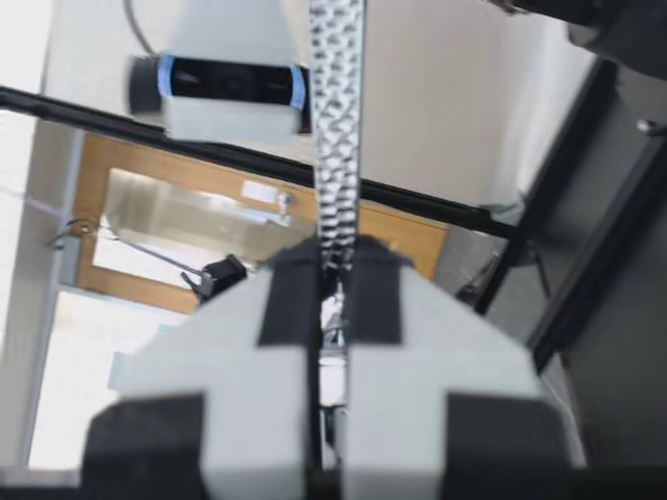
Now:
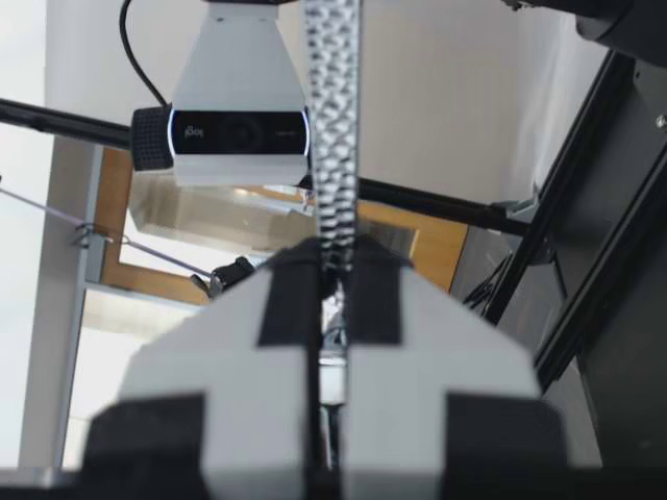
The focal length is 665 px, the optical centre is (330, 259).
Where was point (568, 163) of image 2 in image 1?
[552, 168]
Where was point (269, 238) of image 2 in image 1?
[244, 247]
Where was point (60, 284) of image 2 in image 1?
[33, 286]
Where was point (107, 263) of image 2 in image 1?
[82, 265]
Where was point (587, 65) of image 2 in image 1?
[571, 74]
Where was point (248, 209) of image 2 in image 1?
[224, 218]
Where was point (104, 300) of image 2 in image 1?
[77, 303]
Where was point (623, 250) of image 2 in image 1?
[606, 250]
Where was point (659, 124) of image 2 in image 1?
[640, 127]
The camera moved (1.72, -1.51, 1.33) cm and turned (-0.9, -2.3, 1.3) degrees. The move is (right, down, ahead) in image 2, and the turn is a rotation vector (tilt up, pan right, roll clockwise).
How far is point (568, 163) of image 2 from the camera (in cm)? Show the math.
Same point in image 1: (552, 168)
Lens distortion: small
Corrected for the turn = (552, 168) rotated by (0.9, 2.3, -1.3) degrees = (580, 151)
Disparity in x = 580 − 568 = 12 px
Pixels from centre = 580 − 330 = 250 px
Depth = (focal length × move right − pixels from centre × move ahead) ÷ disparity = (665 × 1.72 − 250 × 1.33) ÷ 12 = (1143.8 − 332.5) ÷ 12 = 811.3 ÷ 12 = 67.6 cm
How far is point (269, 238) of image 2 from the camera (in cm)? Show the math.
Same point in image 1: (244, 247)
Lens distortion: small
Corrected for the turn = (244, 247) rotated by (0.9, 2.3, -1.3) degrees = (271, 238)
Disparity in x = 271 − 269 = 2 px, too small to triangulate
Depth ≈ 441.1 cm
